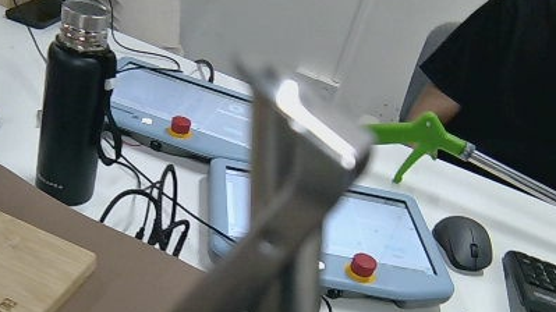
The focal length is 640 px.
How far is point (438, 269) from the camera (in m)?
0.789
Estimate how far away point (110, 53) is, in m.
0.675
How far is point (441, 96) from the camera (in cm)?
136.0
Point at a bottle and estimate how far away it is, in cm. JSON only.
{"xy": [81, 70], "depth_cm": 66.5}
